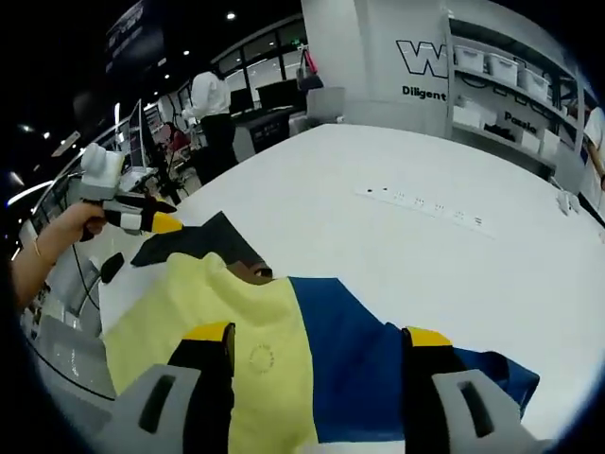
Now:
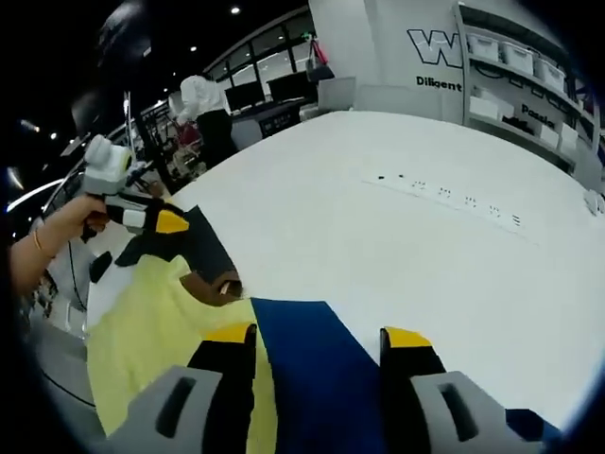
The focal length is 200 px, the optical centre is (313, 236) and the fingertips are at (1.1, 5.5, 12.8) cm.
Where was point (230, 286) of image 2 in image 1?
[262, 273]
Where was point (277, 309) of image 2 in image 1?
[309, 286]
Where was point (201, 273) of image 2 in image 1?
[243, 262]
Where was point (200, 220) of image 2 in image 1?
[226, 224]
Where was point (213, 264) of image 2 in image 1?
[244, 257]
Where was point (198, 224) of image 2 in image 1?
[223, 227]
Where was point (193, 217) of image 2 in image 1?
[218, 221]
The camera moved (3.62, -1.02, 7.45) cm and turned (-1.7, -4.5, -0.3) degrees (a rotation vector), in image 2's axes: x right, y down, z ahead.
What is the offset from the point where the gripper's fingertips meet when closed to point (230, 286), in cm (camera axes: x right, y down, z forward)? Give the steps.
Same point in image 1: (262, 273)
Lens distortion: too large to triangulate
Depth by eye ≈ 18.2 cm
Right of the camera ≈ -8.3 cm
Down from the camera ≈ 4.9 cm
Offset = (right, down, depth) - fingertips = (-8.3, 4.9, 18.2) - (1.1, 5.5, 12.8) = (-9.4, -0.6, 5.4) cm
Between the fingers? no
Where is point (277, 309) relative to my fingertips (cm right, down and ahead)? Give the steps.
Same point in image 1: (309, 286)
Lens distortion: small
With the camera's turn undone = (309, 286) rotated by (1.7, 4.5, 0.3) degrees = (324, 280)
Disparity in x = 324 - 277 = 47 px
Pixels from centre = 324 - 313 = 11 px
Depth = (focal length × move right - pixels from centre × move ahead) / disparity = (200 × 3.62 - 11 × 7.45) / 47 = (724 - 81.95) / 47 = 642.05 / 47 = 13.7 cm
Right of the camera ≈ -2.6 cm
Down from the camera ≈ 5.3 cm
Offset = (right, down, depth) - fingertips = (-2.6, 5.3, 13.7) - (1.1, 5.5, 12.8) = (-3.7, -0.2, 0.9) cm
Between the fingers? maybe
